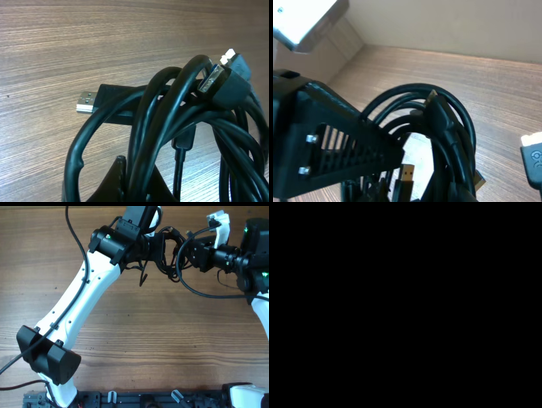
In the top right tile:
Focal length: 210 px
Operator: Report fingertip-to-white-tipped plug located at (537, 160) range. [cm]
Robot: 5.9
